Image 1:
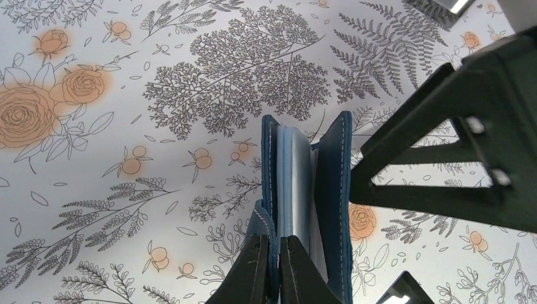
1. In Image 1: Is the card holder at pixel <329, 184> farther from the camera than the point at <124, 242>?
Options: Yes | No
No
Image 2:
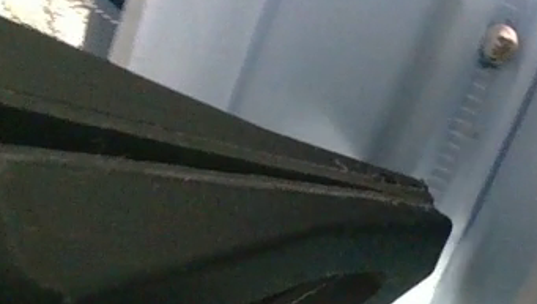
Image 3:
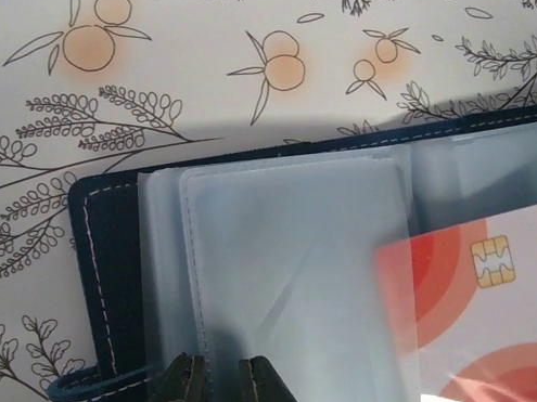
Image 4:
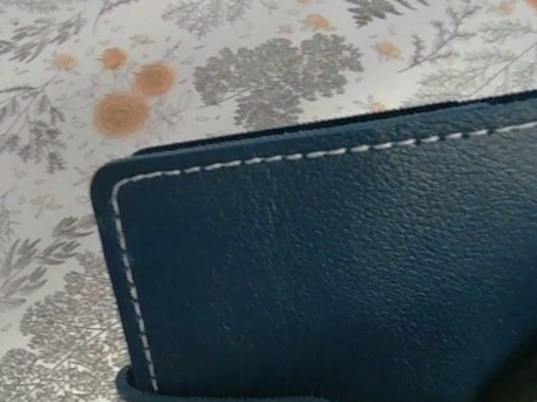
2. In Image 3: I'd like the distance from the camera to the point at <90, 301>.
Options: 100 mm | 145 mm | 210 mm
100 mm
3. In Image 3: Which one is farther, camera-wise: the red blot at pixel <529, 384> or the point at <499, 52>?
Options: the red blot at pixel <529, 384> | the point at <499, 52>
the point at <499, 52>
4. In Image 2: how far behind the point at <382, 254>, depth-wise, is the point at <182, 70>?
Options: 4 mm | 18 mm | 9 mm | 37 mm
37 mm
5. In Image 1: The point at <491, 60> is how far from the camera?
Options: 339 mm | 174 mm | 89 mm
89 mm
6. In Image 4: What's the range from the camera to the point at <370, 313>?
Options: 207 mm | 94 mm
94 mm
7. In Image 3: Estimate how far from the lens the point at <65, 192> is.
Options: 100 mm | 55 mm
100 mm
